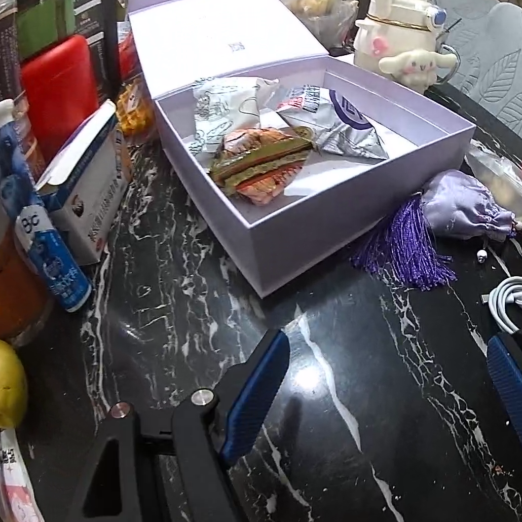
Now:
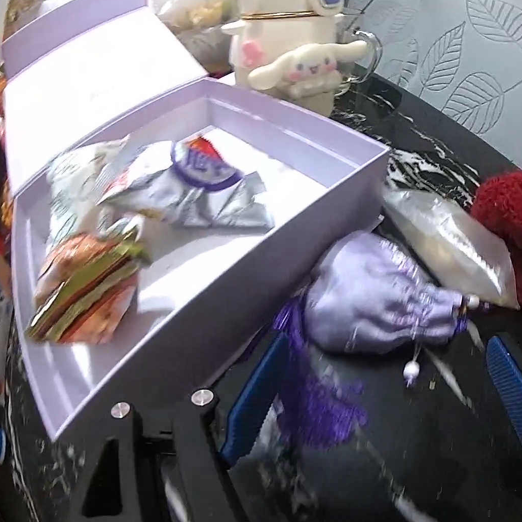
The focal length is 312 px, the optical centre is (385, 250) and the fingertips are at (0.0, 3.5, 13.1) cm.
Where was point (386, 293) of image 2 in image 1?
[475, 198]
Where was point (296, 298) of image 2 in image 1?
[412, 199]
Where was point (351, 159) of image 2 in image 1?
[447, 129]
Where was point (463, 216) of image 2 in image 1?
[518, 169]
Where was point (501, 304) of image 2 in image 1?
out of view
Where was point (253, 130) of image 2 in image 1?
[366, 101]
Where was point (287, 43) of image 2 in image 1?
[405, 45]
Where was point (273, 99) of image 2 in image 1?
[391, 81]
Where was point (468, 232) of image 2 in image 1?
out of view
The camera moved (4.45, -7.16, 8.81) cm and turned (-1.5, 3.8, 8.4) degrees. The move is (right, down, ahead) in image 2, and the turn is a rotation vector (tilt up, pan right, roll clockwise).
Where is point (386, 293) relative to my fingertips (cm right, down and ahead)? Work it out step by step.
Same point in image 1: (475, 198)
Lens distortion: small
Corrected for the turn = (475, 198) rotated by (1.5, -3.8, -8.4) degrees = (444, 180)
Parallax in y = 180 − 293 = -113 px
Pixels from centre = 180 − 250 = -70 px
Depth = (focal length × move down − pixels from centre × move ahead) ÷ parallax = (312 × (-7.16) − (-70) × 8.81) ÷ (-113) = (-2233.92 − (-616.7)) ÷ (-113) = -1617.22 ÷ (-113) = 14.3 cm
Right of the camera = (x − centre x) × depth ÷ focal length = (386 − 385) × 14.3 ÷ 312 = 0.0 cm
Down from the camera = (y − centre y) × depth ÷ focal length = (293 − 250) × 14.3 ÷ 312 = 2.0 cm
Offset = (right, down, depth) − fingertips = (0.0, 2.0, 14.3) − (0.0, 3.5, 13.1) = (0.0, -1.5, 1.2) cm
Would closing now pinch that exact spot? no
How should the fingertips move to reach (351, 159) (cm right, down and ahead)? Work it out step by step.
Same point in image 1: (447, 129)
Lens distortion: too large to triangulate
Estimated depth ≈ 19.2 cm
Right of the camera ≈ -2.1 cm
Down from the camera ≈ -5.8 cm
Offset = (right, down, depth) − fingertips = (-2.1, -5.8, 19.2) − (0.0, 3.5, 13.1) = (-2.1, -9.3, 6.1) cm
Would closing now pinch that exact spot? no
